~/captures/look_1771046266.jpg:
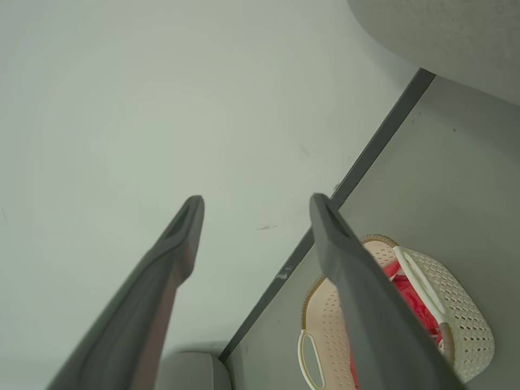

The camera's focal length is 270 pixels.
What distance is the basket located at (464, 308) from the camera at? 37.5 cm.
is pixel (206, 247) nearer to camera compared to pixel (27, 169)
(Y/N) N.
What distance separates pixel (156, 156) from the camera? 56.9 cm.
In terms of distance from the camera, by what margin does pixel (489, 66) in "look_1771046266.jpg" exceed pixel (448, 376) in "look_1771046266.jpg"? 18.4 cm.
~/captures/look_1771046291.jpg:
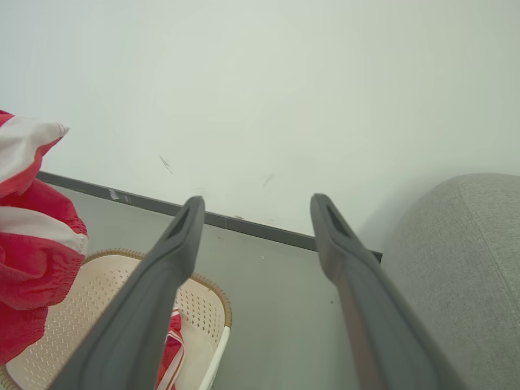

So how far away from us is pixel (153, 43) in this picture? 46.7 cm.
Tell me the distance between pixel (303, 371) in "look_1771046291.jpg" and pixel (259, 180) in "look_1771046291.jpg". 37.1 cm.
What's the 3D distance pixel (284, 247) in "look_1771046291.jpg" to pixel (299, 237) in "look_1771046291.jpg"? 5.4 cm.
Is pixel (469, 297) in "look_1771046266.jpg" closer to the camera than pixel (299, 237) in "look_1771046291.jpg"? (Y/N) Y.
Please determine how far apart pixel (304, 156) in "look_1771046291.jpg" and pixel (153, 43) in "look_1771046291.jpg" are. 34.6 cm.
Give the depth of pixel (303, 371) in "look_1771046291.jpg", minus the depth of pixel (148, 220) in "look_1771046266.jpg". -19.8 cm.
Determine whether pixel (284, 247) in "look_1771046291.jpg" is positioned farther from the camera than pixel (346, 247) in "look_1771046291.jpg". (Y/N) Y.
